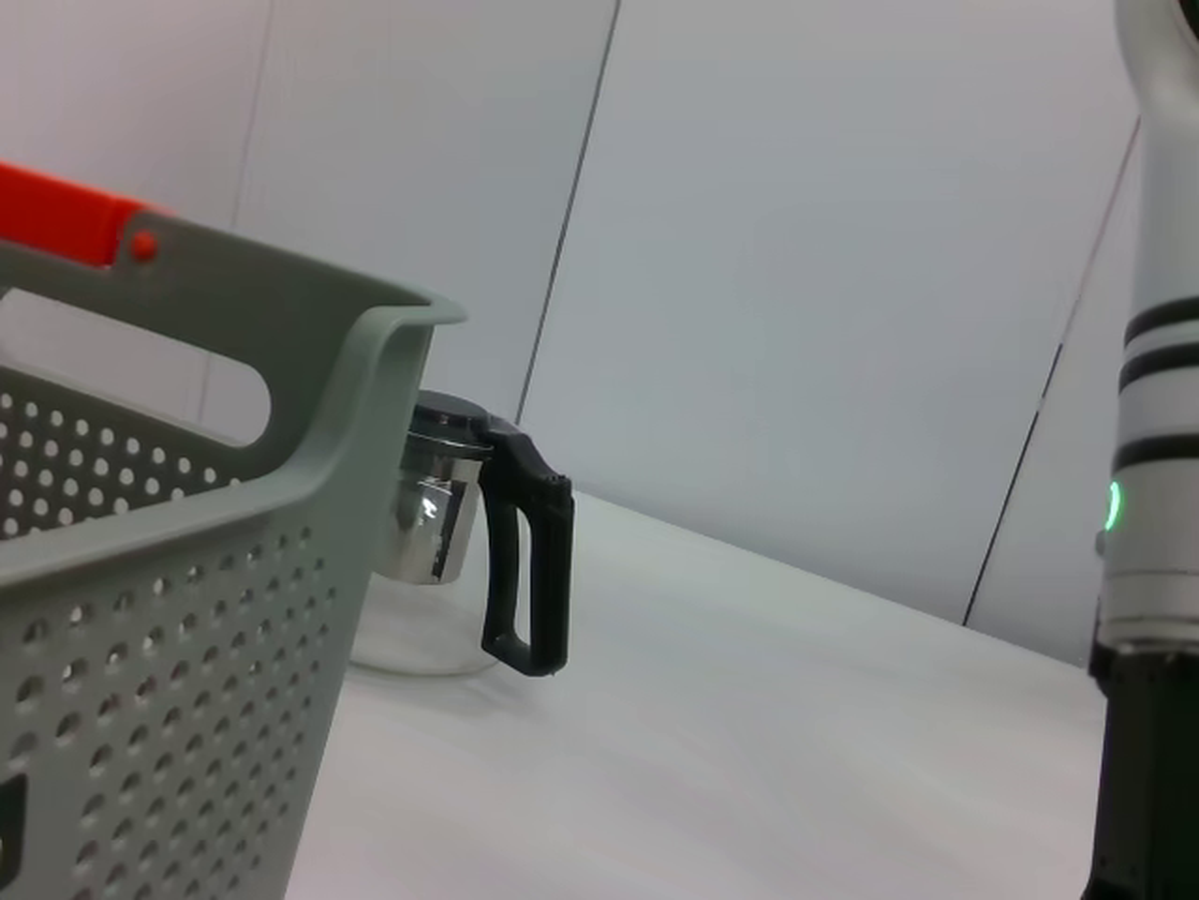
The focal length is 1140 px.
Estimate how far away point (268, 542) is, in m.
0.244
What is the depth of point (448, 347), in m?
0.873
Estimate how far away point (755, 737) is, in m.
0.555
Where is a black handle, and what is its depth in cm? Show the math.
Position in the image: (518, 479)
Edge pixels: (526, 435), (526, 674)
Span in the image = 674 − 435 = 239 px
Actual span ≈ 10.7 cm
Depth = focal length × actual span ÷ span in the image = 1140 × 10.7 ÷ 239 = 51.0 cm
